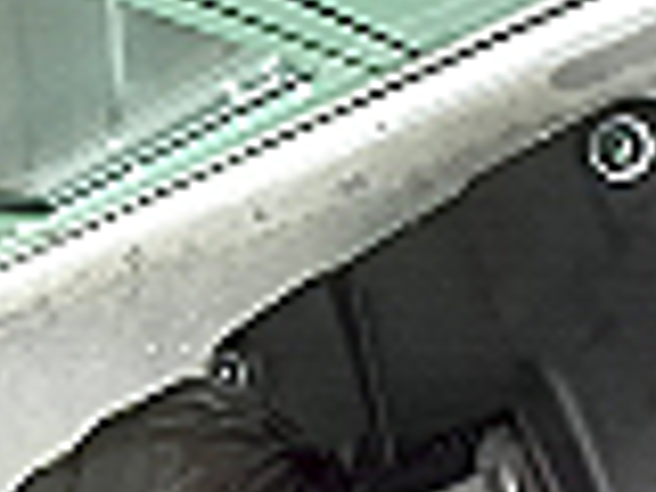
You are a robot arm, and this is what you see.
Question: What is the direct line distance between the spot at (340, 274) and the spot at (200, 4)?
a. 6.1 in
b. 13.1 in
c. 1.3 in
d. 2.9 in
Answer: b

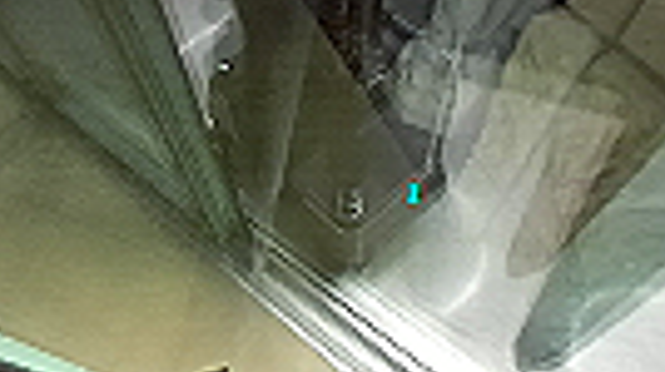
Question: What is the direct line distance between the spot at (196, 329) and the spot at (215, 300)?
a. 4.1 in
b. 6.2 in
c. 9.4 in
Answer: a

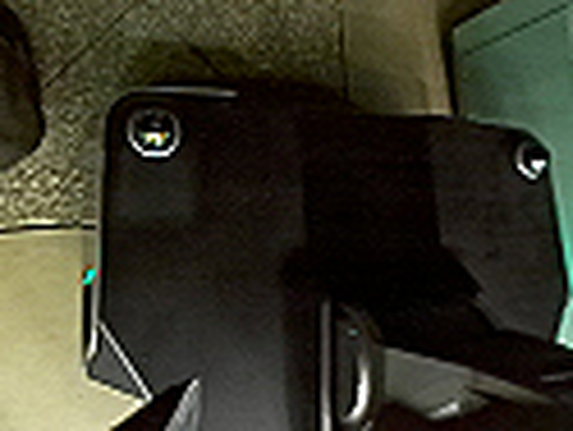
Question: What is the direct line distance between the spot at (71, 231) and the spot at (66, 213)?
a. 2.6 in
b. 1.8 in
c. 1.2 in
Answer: c

